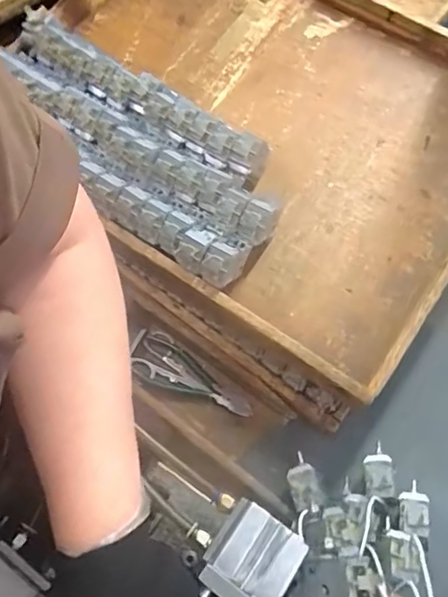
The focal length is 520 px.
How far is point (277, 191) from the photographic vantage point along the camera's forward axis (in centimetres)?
52.9

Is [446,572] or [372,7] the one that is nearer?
[446,572]

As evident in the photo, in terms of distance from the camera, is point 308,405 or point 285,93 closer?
point 308,405

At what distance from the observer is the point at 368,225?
0.50 meters

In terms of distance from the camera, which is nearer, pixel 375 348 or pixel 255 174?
pixel 375 348

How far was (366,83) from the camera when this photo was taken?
0.58 metres

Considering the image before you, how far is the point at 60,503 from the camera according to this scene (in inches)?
11.93

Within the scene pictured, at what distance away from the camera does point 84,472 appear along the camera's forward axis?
0.31 meters

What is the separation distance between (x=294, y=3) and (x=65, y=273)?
0.48 m

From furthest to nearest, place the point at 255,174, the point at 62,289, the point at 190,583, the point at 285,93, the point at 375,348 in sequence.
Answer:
the point at 285,93
the point at 255,174
the point at 375,348
the point at 190,583
the point at 62,289

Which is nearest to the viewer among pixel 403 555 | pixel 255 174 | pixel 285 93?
pixel 403 555

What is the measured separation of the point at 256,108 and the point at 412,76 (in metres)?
0.18

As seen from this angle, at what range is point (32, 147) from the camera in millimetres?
277

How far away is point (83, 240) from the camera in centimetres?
31.5

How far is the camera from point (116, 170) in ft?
1.63

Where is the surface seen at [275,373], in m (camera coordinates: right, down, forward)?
(0.049, 0.071, 0.492)

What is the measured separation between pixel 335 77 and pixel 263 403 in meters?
0.36

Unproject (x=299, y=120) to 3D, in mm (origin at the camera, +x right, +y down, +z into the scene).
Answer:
(80, -188, 544)

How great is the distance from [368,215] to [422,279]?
0.08m

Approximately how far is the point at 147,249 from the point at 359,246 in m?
0.20

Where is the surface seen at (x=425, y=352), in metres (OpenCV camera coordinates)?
(0.214, 0.057, 0.549)

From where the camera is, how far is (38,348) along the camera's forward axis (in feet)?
1.00

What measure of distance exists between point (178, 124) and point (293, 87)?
0.16 meters
